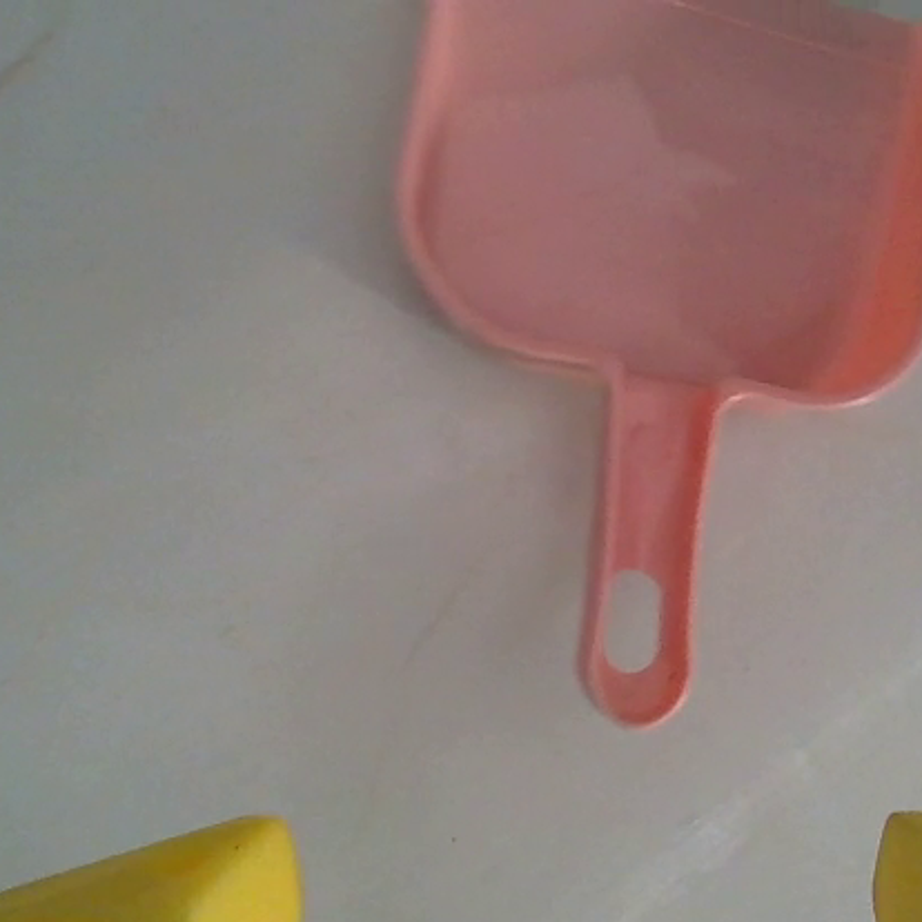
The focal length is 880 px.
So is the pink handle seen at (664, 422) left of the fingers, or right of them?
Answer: right
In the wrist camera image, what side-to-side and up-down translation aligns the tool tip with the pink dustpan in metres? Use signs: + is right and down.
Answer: [+0.024, -0.051]
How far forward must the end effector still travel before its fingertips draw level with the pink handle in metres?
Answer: 0.138
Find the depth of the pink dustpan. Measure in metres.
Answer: 0.236
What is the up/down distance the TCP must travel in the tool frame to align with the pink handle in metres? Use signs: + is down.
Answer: -0.003
